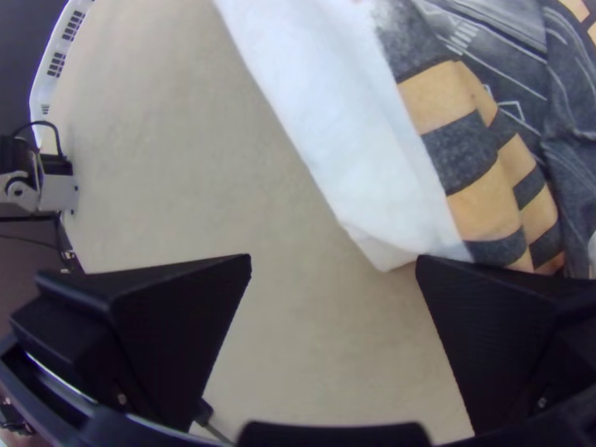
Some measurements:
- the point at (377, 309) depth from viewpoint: 16 centimeters
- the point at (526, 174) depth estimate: 8 centimeters
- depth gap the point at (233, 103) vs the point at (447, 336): 10 centimeters
